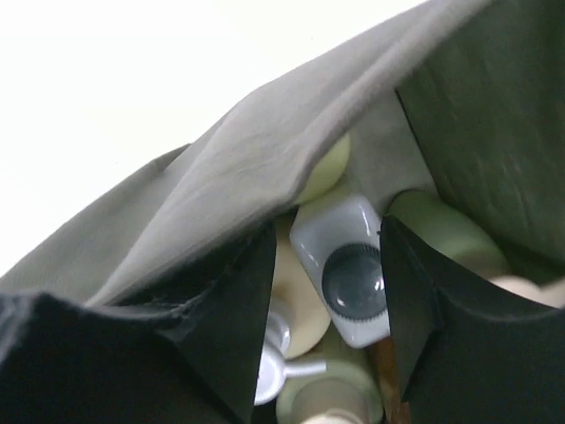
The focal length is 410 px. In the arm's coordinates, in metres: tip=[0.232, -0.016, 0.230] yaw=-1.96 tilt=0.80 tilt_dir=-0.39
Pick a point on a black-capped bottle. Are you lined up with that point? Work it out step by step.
Black-capped bottle: at (351, 280)
Spot straight below the gripper: (329, 197)
Offset right in the image ≈ 0.010 m
Offset up in the image ≈ -0.035 m
Image right, in the arm's axes = (cos(yaw), sin(yaw)) = (cos(-1.96), sin(-1.96)) = (-0.379, -0.925)
Image up, in the arm's axes = (-sin(yaw), cos(yaw)) = (0.925, -0.379)
Move = offset right · image right + offset up · image up = 0.010 · (-0.379, -0.925) + (-0.035) · (0.925, -0.379) = (-0.036, 0.004) m
New position = tip + move = (0.232, -0.016) + (-0.036, 0.004) = (0.196, -0.012) m
Length of the move = √((-0.036)² + 0.004²) = 0.036 m
Lined up (within 0.02 m)? 0.036 ≥ 0.02, so no
